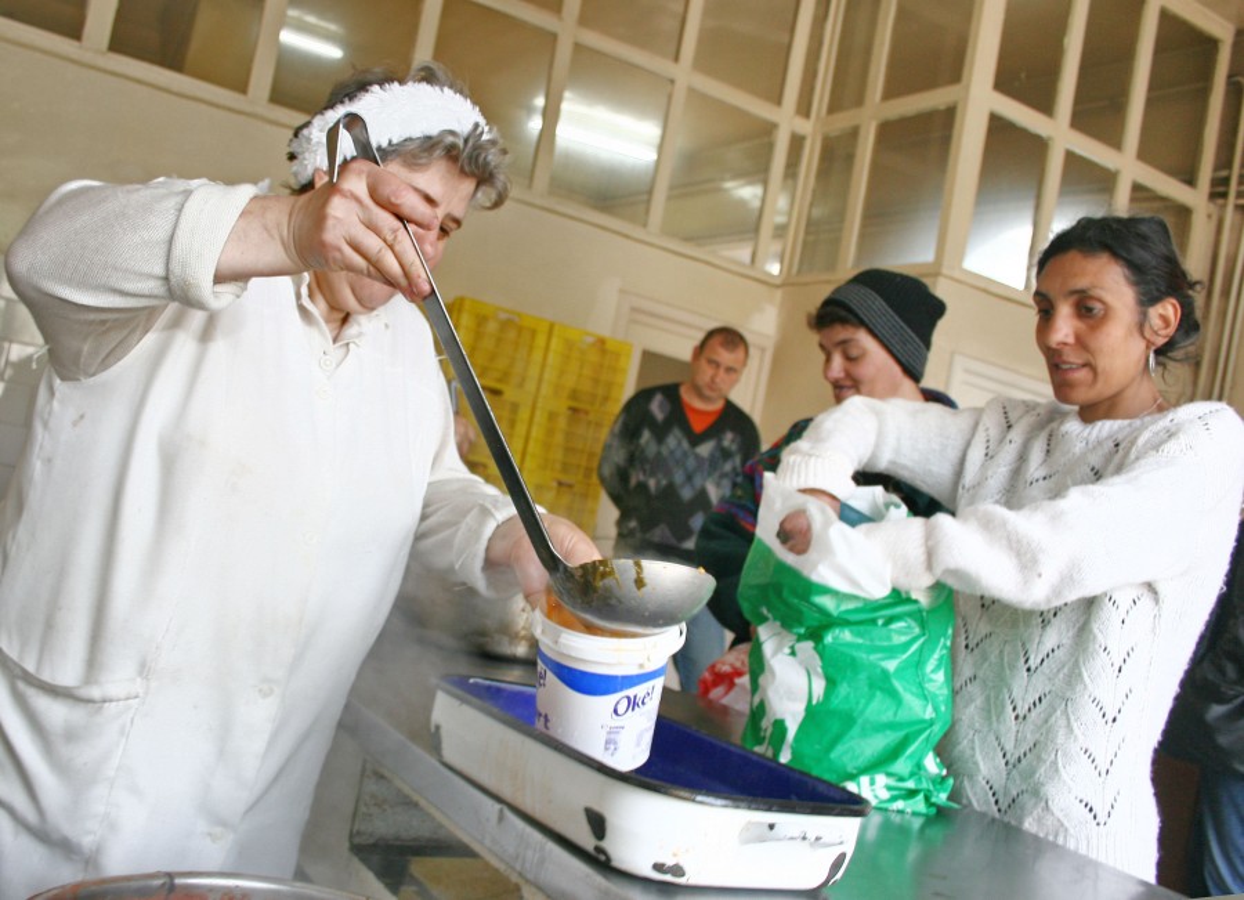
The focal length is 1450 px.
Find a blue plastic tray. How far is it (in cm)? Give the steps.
Position in the image: (676, 759)
Endpoints: (440, 689), (863, 813)
Span in the image = √((863 - 440)² + (813 - 689)²) = 441 px
Real span ≈ 36.9 cm
Distance from the camera = focal length · real span / span in the image = 1450 · 36.9 / 441 = 121.3 cm
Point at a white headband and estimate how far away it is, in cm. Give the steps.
Position in the image: (384, 122)
Endpoints: (289, 148), (470, 101)
Span in the image = √((470 - 289)² + (148 - 101)²) = 187 px
Real span ≈ 17.3 cm
Distance from the camera = focal length · real span / span in the image = 1450 · 17.3 / 187 = 134.1 cm
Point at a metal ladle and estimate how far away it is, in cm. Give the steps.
Position in the image: (585, 581)
Endpoints: (328, 133), (651, 631)
Span in the image = √((651 - 328)² + (631 - 133)²) = 594 px
Real span ≈ 46.9 cm
Distance from the camera = focal length · real span / span in the image = 1450 · 46.9 / 594 = 114.5 cm
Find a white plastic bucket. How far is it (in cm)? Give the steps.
Position in the image: (601, 689)
Endpoints: (532, 622), (651, 737)
Span in the image = √((651 - 532)² + (737 - 622)²) = 165 px
Real span ≈ 13.0 cm
Distance from the camera = focal length · real span / span in the image = 1450 · 13.0 / 165 = 114.2 cm
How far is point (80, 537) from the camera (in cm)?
124.5
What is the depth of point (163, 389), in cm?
125.4
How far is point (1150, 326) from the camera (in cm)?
147.1
